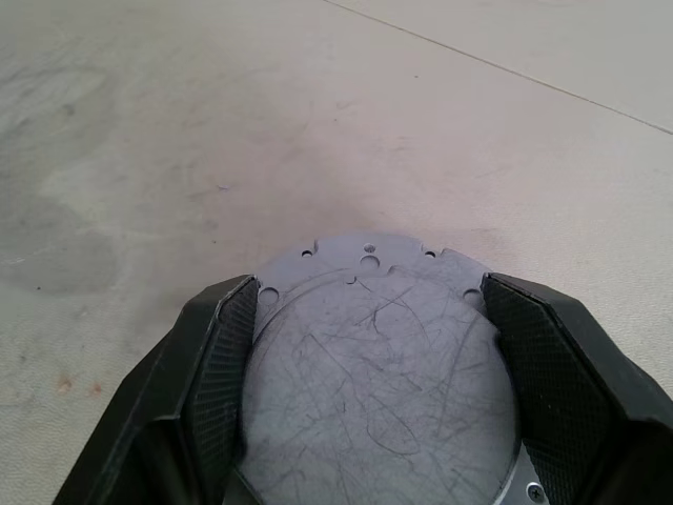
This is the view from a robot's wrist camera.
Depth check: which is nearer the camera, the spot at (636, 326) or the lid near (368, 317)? The lid near (368, 317)
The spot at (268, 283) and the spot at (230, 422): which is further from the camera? The spot at (268, 283)
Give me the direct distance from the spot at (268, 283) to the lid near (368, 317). Approx. 2.8 centimetres
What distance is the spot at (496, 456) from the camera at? Approx. 7.2 centimetres
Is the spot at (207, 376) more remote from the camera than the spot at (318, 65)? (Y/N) N
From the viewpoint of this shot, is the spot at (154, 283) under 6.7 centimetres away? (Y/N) N
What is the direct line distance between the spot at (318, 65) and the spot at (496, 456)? Approx. 18.0 centimetres
